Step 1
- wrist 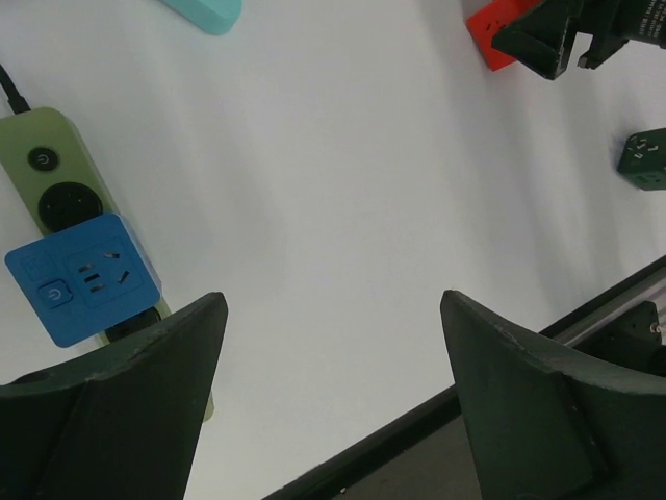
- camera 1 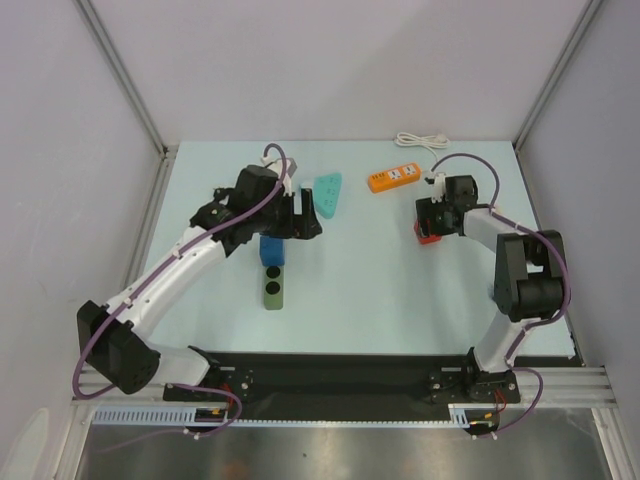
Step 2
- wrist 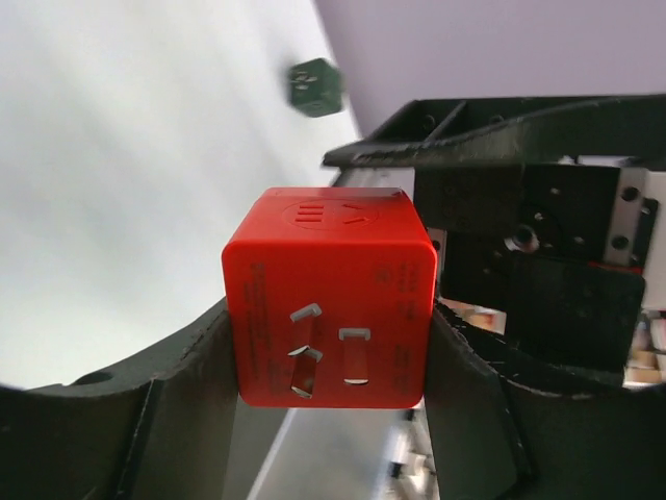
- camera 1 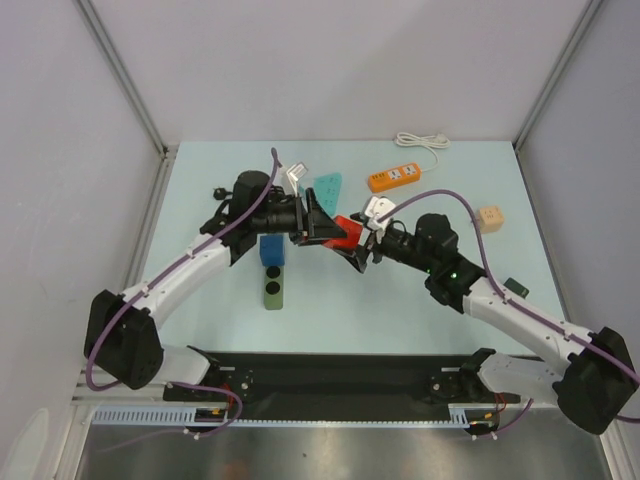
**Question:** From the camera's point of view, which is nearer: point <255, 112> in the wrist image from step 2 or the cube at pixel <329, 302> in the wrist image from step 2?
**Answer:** the cube at pixel <329, 302> in the wrist image from step 2

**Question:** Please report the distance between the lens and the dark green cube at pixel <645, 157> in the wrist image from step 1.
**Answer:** 48.6 cm

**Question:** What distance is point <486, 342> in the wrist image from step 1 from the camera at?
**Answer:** 10.5 cm

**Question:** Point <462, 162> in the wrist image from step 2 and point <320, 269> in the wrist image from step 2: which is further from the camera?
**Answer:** point <462, 162> in the wrist image from step 2

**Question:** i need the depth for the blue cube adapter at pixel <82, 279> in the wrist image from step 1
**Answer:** 22.2 cm

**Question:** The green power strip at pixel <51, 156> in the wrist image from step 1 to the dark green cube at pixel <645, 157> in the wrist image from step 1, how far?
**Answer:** 60.0 cm

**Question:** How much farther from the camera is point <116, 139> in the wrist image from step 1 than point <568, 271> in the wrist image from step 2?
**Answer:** 13.0 cm

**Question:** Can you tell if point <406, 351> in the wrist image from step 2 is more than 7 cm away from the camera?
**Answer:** yep

